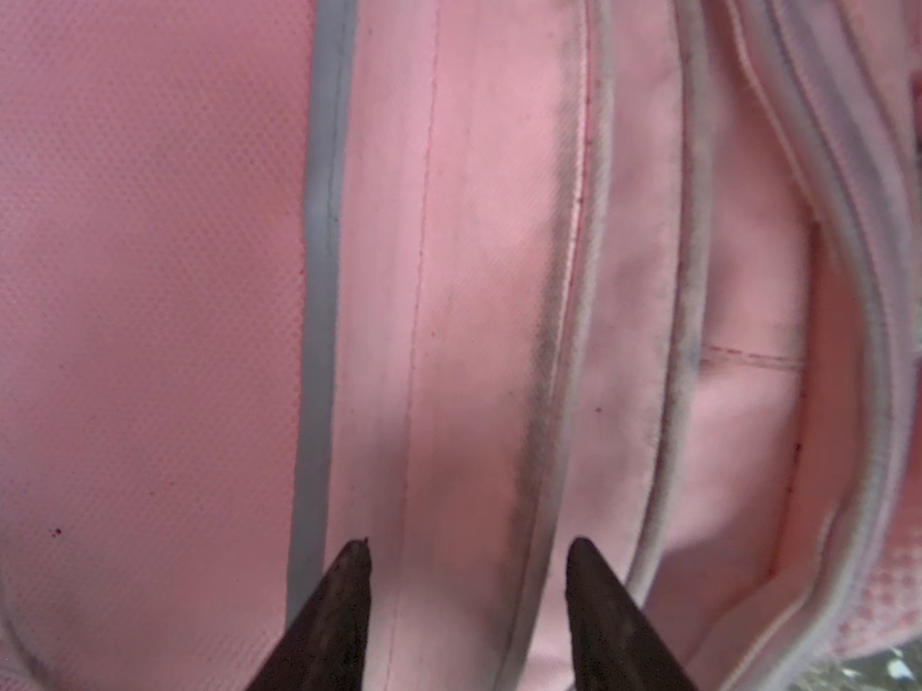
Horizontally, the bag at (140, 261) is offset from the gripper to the left.
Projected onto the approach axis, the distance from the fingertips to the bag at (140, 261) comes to four centimetres.
